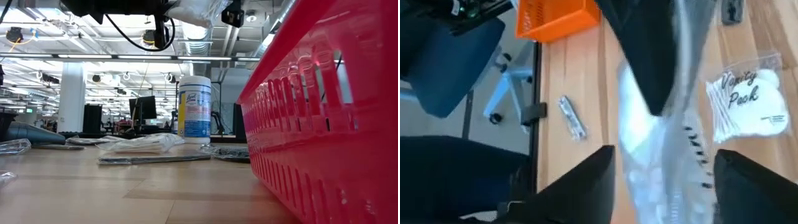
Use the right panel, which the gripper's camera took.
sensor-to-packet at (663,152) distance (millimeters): 110
